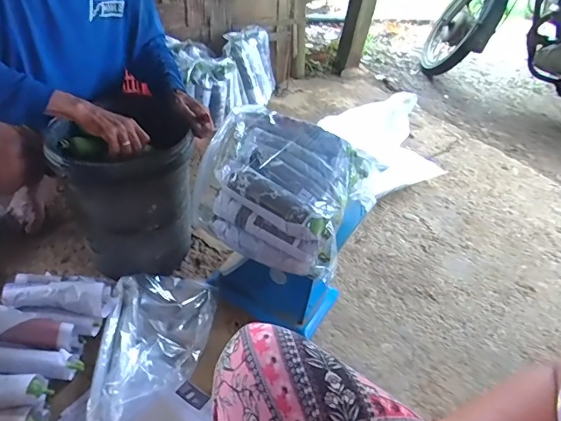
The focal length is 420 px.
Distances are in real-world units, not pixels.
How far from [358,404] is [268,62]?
5.978ft

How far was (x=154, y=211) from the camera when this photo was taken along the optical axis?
92.7 centimetres

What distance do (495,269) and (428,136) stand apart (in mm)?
888

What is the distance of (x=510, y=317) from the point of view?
1095 millimetres

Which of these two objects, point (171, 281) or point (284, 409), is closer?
point (284, 409)

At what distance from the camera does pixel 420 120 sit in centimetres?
208.1

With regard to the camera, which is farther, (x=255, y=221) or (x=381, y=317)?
(x=381, y=317)

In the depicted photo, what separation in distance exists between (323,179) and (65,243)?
2.653 ft

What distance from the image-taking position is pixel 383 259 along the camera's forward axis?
1225mm

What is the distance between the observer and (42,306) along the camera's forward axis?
833mm

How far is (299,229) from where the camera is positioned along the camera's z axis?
0.650m

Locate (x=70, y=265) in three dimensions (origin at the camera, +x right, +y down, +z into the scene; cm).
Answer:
(-54.6, 14.4, 107.2)

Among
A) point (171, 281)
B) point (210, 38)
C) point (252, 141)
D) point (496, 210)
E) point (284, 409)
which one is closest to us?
point (284, 409)

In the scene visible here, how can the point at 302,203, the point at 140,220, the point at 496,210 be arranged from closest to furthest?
the point at 302,203 → the point at 140,220 → the point at 496,210

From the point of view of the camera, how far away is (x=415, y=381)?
92.3 centimetres

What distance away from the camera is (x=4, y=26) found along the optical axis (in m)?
0.820

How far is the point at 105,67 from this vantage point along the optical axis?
105.2 cm

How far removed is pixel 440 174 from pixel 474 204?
20.9 centimetres

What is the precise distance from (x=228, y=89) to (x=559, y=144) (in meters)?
1.791

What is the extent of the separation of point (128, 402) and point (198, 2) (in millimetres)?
1582

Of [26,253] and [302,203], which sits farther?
[26,253]

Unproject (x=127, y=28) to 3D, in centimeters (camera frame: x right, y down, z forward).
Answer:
(-38.8, -46.0, 107.4)

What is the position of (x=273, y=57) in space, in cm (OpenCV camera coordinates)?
(-3.5, -72.5, 204.3)
